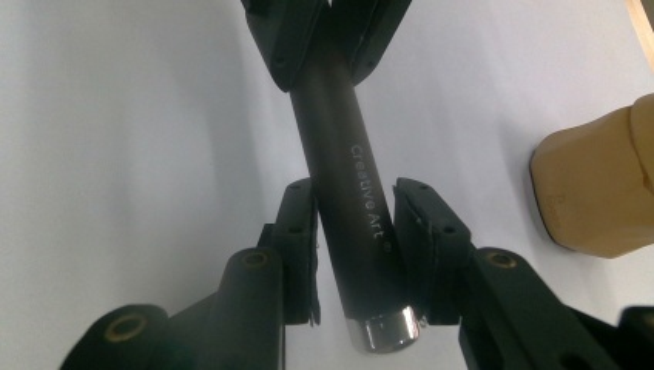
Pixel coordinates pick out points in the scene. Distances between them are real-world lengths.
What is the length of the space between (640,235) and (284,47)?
206 mm

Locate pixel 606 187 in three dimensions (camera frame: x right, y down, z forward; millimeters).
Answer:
(148, 1, 176)

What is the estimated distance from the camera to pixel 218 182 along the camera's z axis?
0.147 m

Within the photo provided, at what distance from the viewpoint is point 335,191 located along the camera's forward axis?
0.082 meters

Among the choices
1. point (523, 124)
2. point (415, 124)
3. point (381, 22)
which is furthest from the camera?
point (523, 124)

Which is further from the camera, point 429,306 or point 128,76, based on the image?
point 128,76

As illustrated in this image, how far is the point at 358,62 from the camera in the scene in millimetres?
100

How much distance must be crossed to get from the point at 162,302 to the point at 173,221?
0.104 feet

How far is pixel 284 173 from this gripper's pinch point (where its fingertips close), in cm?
5.6

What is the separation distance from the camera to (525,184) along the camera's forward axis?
21.6 centimetres

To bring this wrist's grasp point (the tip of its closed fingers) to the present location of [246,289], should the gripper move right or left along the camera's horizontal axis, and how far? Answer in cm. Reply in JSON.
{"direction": "left", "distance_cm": 2.2}

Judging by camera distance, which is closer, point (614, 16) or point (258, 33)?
point (258, 33)

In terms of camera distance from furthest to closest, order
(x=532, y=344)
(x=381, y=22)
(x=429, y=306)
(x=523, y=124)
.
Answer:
(x=523, y=124)
(x=381, y=22)
(x=429, y=306)
(x=532, y=344)

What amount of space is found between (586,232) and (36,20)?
28.9 centimetres

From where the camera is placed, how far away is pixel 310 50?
0.307ft

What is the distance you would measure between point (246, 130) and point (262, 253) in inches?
4.04

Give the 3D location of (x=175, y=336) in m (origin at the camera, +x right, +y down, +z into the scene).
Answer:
(-0.025, 0.025, 0.054)

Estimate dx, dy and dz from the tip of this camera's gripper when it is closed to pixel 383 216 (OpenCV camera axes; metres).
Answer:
(0.005, 0.001, -0.032)

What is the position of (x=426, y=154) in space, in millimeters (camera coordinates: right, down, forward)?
(58, -17, 194)

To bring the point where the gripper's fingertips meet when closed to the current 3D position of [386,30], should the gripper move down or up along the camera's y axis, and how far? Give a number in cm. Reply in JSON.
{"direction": "up", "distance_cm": 5.0}

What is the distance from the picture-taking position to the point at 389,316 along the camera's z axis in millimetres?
77

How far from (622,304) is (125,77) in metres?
0.317

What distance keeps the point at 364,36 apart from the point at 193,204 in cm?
9.5

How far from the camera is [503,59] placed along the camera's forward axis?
24.3 centimetres

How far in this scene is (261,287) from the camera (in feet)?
0.188

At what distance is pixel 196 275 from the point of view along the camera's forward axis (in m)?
0.134
